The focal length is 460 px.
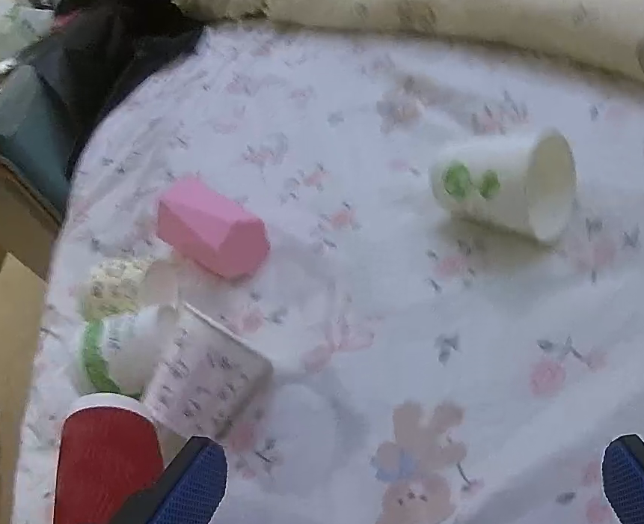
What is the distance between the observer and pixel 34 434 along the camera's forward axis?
1.167 feet

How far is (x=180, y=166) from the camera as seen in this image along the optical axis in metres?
0.53

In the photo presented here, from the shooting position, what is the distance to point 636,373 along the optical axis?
194 millimetres

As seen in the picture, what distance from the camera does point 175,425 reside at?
10.18 inches

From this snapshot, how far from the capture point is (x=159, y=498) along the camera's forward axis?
8.6cm

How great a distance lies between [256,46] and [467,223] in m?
0.54

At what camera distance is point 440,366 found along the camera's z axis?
0.26 metres

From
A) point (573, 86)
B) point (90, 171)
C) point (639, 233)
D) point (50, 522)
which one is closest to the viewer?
point (639, 233)

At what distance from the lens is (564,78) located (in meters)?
0.35

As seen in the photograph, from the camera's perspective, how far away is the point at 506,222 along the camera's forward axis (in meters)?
0.27

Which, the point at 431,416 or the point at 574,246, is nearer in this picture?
the point at 431,416

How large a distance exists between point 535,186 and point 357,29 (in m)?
0.42

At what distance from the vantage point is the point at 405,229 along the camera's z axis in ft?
1.09

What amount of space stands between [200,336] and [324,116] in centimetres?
29.7

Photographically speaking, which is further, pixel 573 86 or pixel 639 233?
pixel 573 86

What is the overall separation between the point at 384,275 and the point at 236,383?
123 mm

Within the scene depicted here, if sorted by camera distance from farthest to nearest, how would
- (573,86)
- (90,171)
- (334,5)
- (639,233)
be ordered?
1. (90,171)
2. (334,5)
3. (573,86)
4. (639,233)

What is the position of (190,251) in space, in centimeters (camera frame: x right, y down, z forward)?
(-11.0, -1.0, 37.3)

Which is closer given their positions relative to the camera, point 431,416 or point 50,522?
point 431,416

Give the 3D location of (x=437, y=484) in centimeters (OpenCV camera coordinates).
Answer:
(5.6, 11.4, 21.1)

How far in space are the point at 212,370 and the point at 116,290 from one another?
139 millimetres

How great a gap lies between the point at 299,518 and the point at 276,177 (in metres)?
0.31

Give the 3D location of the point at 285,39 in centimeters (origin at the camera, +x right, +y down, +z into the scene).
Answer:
(-7.0, -34.4, 65.8)
